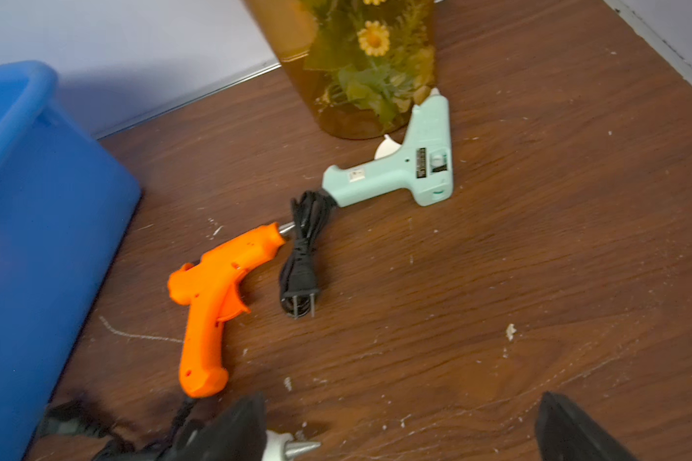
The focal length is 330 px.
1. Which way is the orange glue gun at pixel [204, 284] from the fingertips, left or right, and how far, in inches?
It's 6.4 in to the left.
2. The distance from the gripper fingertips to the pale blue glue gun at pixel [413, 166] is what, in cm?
It's 21.4 cm.
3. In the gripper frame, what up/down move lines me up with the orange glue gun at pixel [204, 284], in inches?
Shift 3.0 in down.
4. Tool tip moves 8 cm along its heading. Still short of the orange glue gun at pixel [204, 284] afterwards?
Yes
